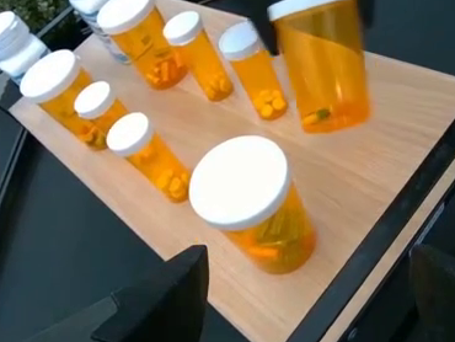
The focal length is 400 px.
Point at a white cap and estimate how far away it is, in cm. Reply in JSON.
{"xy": [240, 181], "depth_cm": 16.9}
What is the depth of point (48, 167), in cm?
57.8
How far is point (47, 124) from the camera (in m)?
0.364
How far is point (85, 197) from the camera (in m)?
0.519
